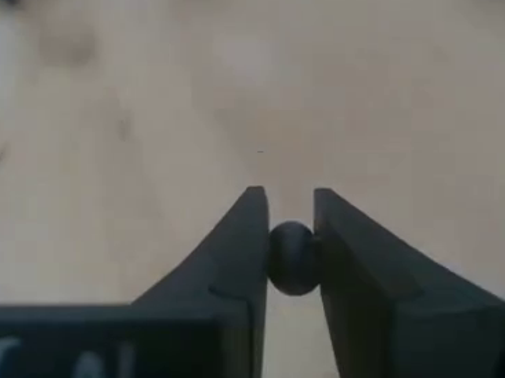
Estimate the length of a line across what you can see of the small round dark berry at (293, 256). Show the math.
True size ≈ 1.6 cm
Opposite edges: (293, 221), (293, 296)
Apparent size = 296 - 221 = 75 px
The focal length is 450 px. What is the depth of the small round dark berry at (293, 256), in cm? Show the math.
Depth = focal length · true size / apparent size = 450 · 1.6 / 75 = 9.6 cm
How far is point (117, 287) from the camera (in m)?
0.190
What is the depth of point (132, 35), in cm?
30.8
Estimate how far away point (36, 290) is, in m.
0.201
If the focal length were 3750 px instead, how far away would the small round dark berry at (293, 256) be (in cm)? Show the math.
Depth = focal length · true size / apparent size = 3750 · 1.6 / 75 = 80.0 cm
